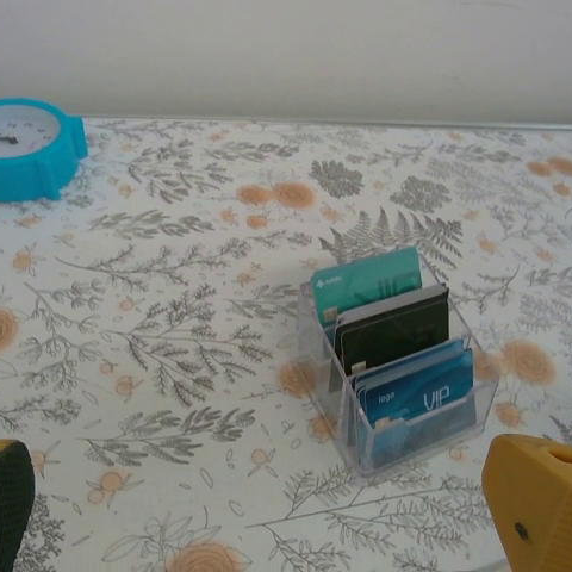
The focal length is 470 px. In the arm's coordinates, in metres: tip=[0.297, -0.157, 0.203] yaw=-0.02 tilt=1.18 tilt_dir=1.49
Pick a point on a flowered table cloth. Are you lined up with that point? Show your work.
Flowered table cloth: pixel (106, 327)
Where the gripper would land if lowered straight down: below the image
Offset right in the image ≈ -0.083 m
Offset up in the image ≈ 0.169 m
Image right, in the arm's axes = (cos(yaw), sin(yaw)) = (cos(-0.02), sin(-0.02)) = (1.000, -0.020)
Image up, in the arm's axes = (-sin(yaw), cos(yaw)) = (0.020, 1.000)
Move = offset right × image right + offset up × image up = -0.083 × (1.000, -0.020) + 0.169 × (0.020, 1.000) = (-0.080, 0.171) m
Target = tip + move = (0.297, -0.157) + (-0.080, 0.171) = (0.217, 0.014) m
Distance to move = √((-0.080)² + 0.171²) = 0.189 m
Lined up (within 0.02 m)? 0.189 ≥ 0.02, so no
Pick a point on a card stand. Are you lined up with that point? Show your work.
Card stand: pixel (379, 452)
Where the gripper would land if lowered straight down: below the image
Offset right in the image ≈ 0.098 m
Offset up in the image ≈ 0.077 m
Image right, in the arm's axes = (cos(yaw), sin(yaw)) = (cos(-0.02), sin(-0.02)) = (1.000, -0.020)
Image up, in the arm's axes = (-sin(yaw), cos(yaw)) = (0.020, 1.000)
Move = offset right × image right + offset up × image up = 0.098 × (1.000, -0.020) + 0.077 × (0.020, 1.000) = (0.100, 0.075) m
Target = tip + move = (0.297, -0.157) + (0.100, 0.075) = (0.397, -0.082) m
Distance to move = √(0.100² + 0.075²) = 0.125 m
Lined up (within 0.02 m)? 0.125 ≥ 0.02, so no
